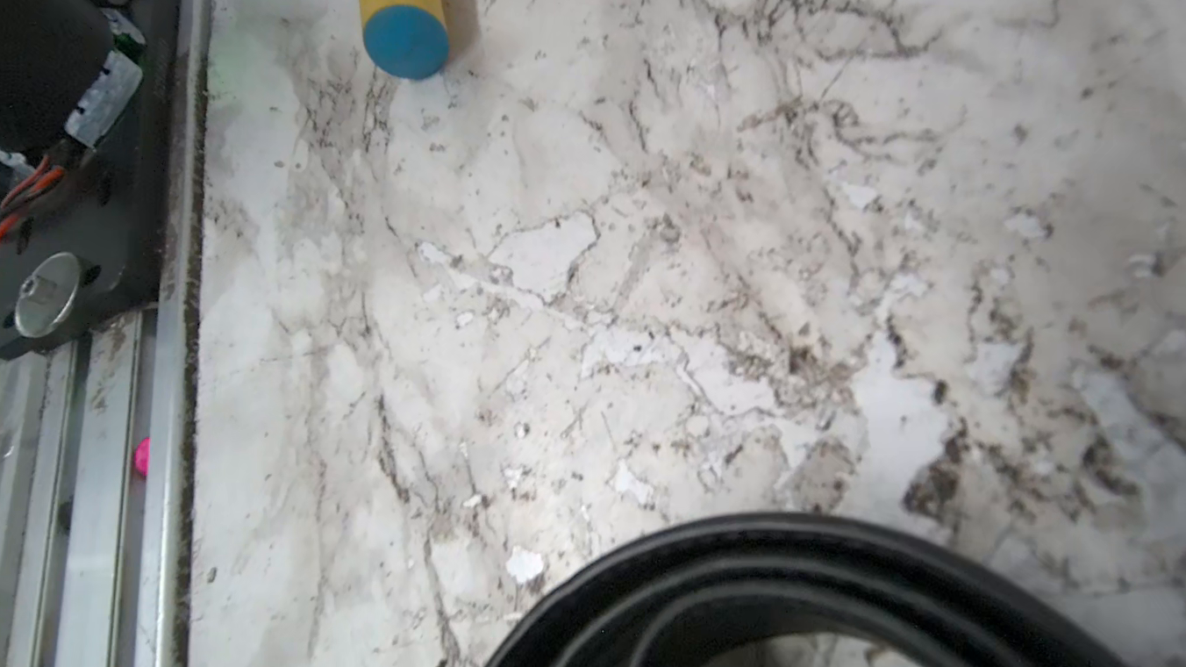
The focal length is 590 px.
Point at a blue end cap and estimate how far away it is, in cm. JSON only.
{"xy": [403, 31], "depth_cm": 17.8}
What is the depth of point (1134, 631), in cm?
9.7
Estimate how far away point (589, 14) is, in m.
0.180
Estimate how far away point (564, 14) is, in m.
0.183
